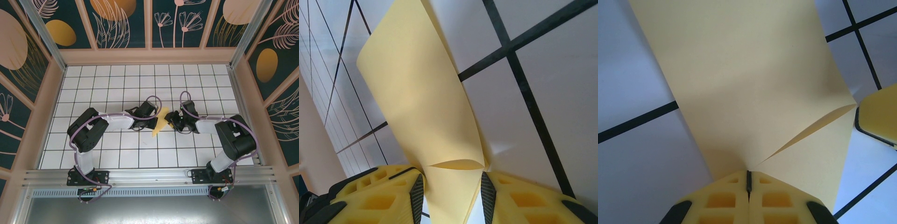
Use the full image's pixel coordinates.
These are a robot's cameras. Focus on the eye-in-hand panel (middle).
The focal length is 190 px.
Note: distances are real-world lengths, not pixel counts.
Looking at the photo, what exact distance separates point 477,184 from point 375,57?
0.120m

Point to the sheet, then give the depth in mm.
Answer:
[420,93], 117 mm

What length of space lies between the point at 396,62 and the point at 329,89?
283mm

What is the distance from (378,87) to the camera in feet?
0.523

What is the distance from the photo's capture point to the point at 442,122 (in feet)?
0.361

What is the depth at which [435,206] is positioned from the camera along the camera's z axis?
0.153 m

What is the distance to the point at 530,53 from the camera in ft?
0.204

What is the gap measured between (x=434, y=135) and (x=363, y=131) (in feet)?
0.585

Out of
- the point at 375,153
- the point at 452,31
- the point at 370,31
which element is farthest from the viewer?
the point at 375,153

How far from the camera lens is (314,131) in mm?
626

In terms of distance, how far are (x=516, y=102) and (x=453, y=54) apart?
0.124 ft

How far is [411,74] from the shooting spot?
4.61 inches

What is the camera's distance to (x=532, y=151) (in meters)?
0.074

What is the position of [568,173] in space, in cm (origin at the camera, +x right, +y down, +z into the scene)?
(4.3, 2.1, 6.6)

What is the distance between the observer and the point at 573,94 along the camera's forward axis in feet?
0.187

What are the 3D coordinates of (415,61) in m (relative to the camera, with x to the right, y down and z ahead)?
(-0.020, -0.032, 0.110)

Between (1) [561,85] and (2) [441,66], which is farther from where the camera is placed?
(2) [441,66]

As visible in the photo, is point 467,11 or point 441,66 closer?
point 467,11
